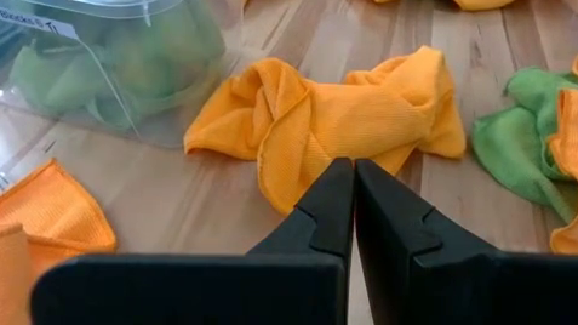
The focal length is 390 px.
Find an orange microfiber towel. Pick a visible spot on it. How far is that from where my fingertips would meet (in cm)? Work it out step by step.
Where the fingertips would meet: pixel (356, 179), depth ≈ 11.0 cm
Orange microfiber towel: pixel (278, 119), depth ≈ 29.8 cm
Ahead = object depth - fingertip depth = 29.8 - 11.0 = 18.8 cm
Right of the fingertips ≈ -4.2 cm
Down from the fingertips ≈ -1.3 cm
Distance = √(ahead² + right² + down²) = √(18.8² + (-4.2)² + (-1.3)²) = 19.3 cm
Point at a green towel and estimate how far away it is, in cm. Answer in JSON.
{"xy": [143, 64], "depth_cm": 26.3}
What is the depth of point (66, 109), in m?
0.32
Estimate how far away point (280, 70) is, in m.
0.33
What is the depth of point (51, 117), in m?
0.34
